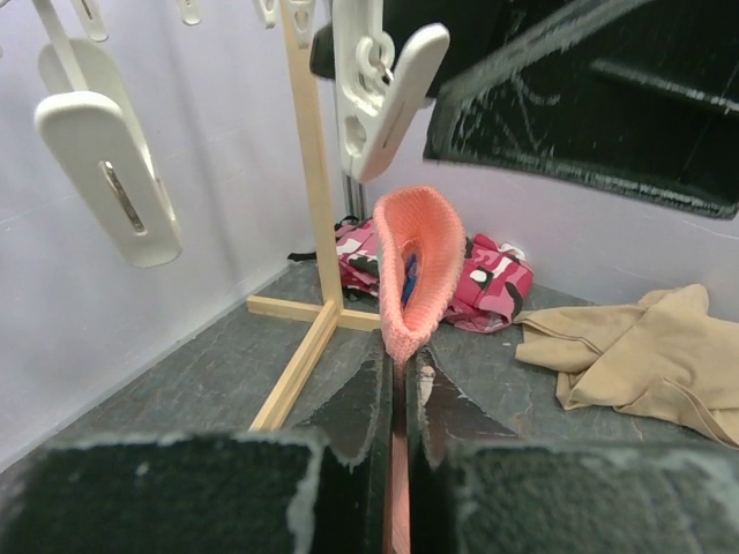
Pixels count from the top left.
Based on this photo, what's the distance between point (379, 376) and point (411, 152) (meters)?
0.773
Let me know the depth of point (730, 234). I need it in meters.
0.597
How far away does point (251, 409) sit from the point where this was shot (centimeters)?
60.2
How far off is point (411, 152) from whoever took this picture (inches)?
33.1
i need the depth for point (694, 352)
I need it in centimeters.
53.4
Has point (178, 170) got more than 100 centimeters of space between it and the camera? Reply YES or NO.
NO
